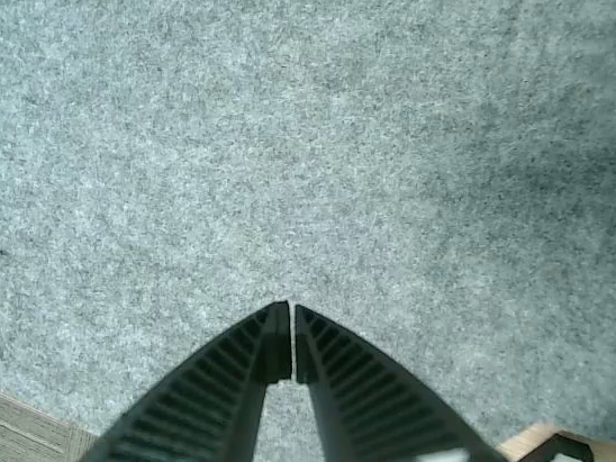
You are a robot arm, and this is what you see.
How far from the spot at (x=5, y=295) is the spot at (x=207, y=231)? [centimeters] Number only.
13
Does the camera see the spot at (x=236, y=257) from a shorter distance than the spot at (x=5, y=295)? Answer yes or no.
Yes
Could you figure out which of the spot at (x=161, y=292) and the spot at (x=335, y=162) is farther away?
spot at (x=161, y=292)
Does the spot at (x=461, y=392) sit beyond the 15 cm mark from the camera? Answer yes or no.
Yes
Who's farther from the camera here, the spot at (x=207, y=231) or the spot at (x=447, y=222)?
spot at (x=207, y=231)
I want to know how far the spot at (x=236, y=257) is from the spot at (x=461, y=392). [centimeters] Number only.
11
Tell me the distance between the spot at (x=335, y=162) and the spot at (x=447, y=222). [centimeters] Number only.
5
